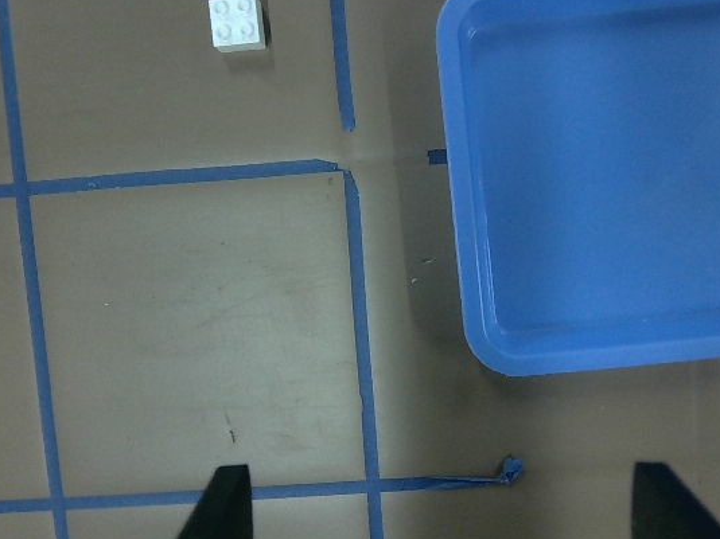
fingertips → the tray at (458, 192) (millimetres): 272
